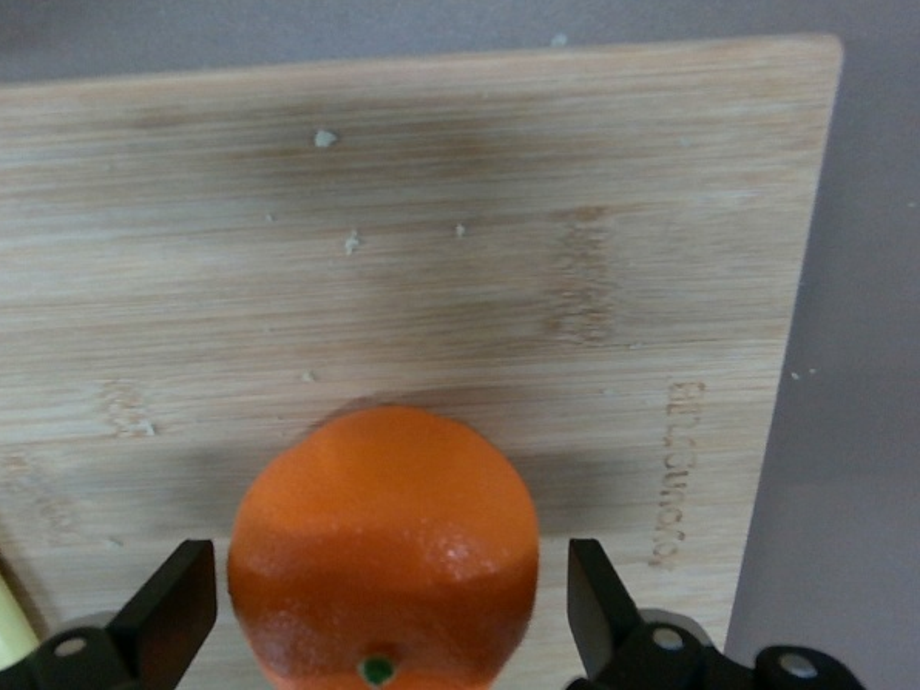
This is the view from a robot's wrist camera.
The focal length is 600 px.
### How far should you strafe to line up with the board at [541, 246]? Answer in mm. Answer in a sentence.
With respect to the gripper tips, the lateral displacement of the board at [541, 246] is 37 mm to the right.

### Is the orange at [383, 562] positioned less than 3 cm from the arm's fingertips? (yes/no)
no

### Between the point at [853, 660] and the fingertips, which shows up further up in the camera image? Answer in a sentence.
The fingertips are further up in the camera image.

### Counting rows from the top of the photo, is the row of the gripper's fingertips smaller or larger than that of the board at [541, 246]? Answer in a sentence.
The row number is larger for the gripper's fingertips.

